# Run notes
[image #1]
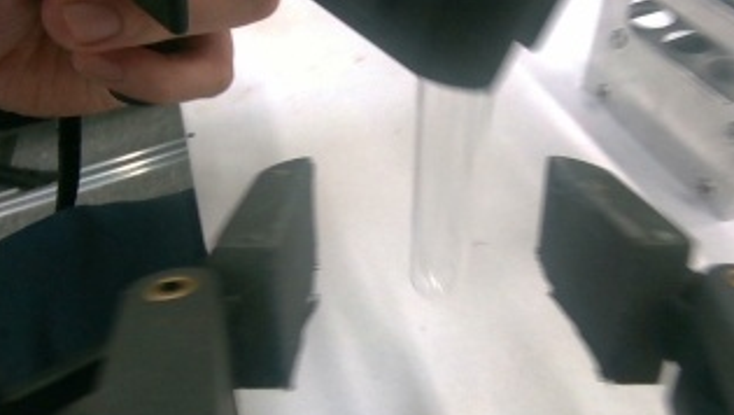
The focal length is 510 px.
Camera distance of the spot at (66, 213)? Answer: 317 mm or so.
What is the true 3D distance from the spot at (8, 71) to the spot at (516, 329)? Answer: Best guess: 187 mm.
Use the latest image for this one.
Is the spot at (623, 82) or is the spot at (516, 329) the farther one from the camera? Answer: The spot at (623, 82) is farther.
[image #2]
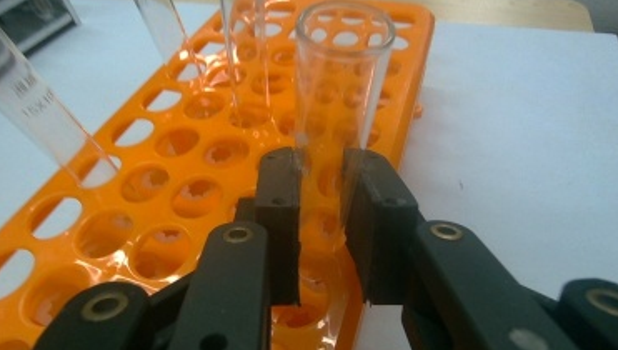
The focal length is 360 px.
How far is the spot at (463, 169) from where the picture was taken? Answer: It's 192 mm away.
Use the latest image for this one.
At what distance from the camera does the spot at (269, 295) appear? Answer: Depth: 66 mm.
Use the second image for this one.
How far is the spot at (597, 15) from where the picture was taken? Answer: Somewhere near 1529 mm.
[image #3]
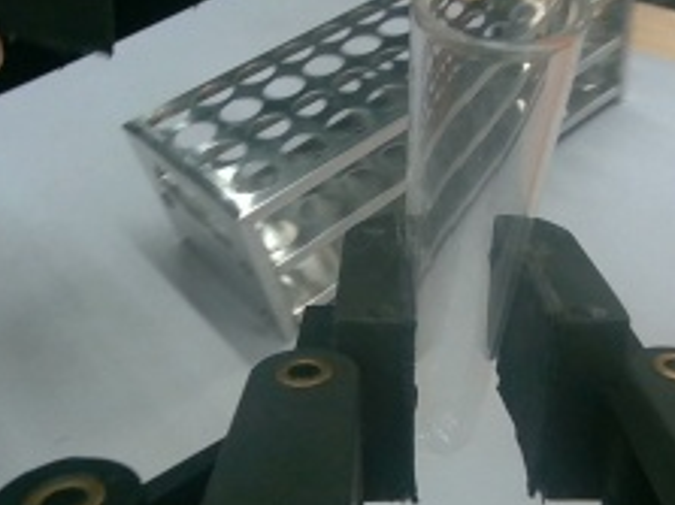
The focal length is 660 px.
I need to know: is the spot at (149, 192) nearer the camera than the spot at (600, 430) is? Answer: No.
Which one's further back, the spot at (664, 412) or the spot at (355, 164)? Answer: Probably the spot at (355, 164).
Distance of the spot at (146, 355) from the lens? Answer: Looks like 303 mm.
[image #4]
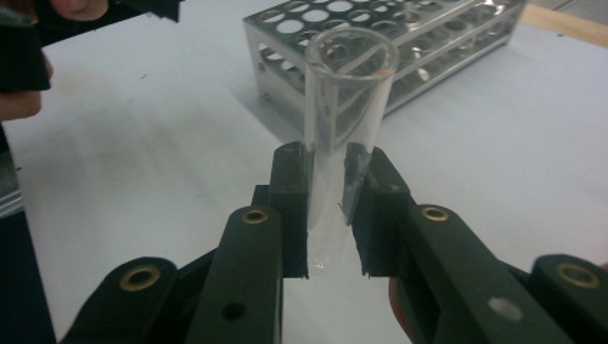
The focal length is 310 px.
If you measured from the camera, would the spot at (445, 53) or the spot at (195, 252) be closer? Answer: It looks like the spot at (195, 252) is nearer.
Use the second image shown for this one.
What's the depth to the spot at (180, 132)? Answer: Approximately 148 mm.
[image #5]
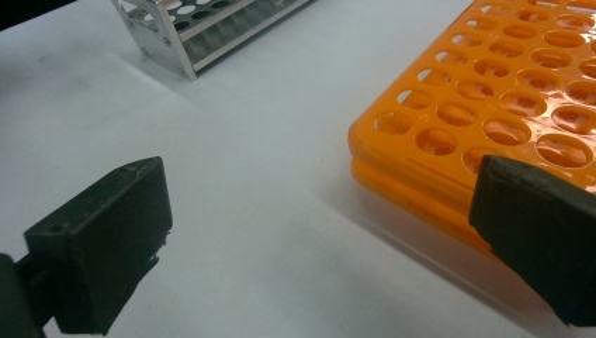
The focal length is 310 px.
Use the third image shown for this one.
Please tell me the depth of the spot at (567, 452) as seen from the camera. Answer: 81 mm or so.
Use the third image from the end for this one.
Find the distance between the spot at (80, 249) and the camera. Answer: Somewhere near 368 mm.
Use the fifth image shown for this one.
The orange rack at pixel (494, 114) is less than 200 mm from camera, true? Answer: Yes.
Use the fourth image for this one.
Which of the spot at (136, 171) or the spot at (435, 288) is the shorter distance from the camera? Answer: The spot at (435, 288) is in front.
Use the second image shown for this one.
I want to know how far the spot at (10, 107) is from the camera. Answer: About 97 mm from the camera.
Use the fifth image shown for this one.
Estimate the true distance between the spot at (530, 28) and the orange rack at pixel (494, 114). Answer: I'd say 88 mm.
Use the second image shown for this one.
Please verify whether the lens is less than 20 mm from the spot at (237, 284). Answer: No.
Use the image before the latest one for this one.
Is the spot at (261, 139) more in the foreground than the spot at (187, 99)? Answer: Yes.
